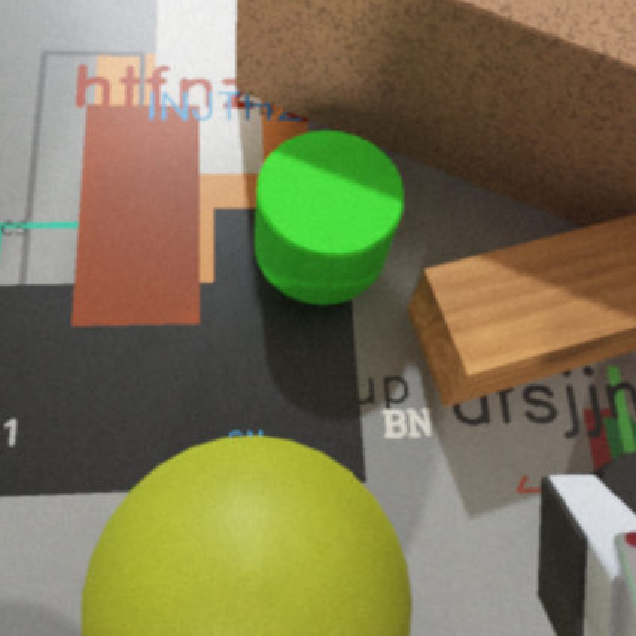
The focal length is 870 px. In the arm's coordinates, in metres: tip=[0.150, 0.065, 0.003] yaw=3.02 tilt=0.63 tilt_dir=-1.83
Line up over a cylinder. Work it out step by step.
Cylinder: pixel (326, 216)
Going straight down, the gripper lands at: (266, 539)
Error right in the image ≈ 0.016 m
Error up in the image ≈ 0.086 m
Image right, in the arm's axes = (cos(yaw), sin(yaw)) = (cos(3.02), sin(3.02)) = (-0.993, 0.121)
Image up, in the arm's axes = (-sin(yaw), cos(yaw)) = (-0.121, -0.993)
Move = error right × image right + error up × image up = 0.016 × (-0.993, 0.121) + 0.086 × (-0.121, -0.993) = (-0.026, -0.083) m
Goal = tip + move = (0.150, 0.065) + (-0.026, -0.083) = (0.124, -0.018) m
Length of the move = √((-0.026)² + (-0.083)²) = 0.087 m
Already lined up (within 0.02 m)? 0.087 ≥ 0.02, so no
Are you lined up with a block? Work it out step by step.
Block: pixel (554, 304)
Going straight down, the gripper lands at: (266, 539)
Error right in the image ≈ 0.075 m
Error up in the image ≈ 0.065 m
Image right, in the arm's axes = (cos(yaw), sin(yaw)) = (cos(3.02), sin(3.02)) = (-0.993, 0.121)
Image up, in the arm's axes = (-sin(yaw), cos(yaw)) = (-0.121, -0.993)
Move = error right × image right + error up × image up = 0.075 × (-0.993, 0.121) + 0.065 × (-0.121, -0.993) = (-0.082, -0.055) m
Goal = tip + move = (0.150, 0.065) + (-0.082, -0.055) = (0.068, 0.010) m
Length of the move = √((-0.082)² + (-0.055)²) = 0.099 m
Lined up (within 0.02 m)? 0.099 ≥ 0.02, so no
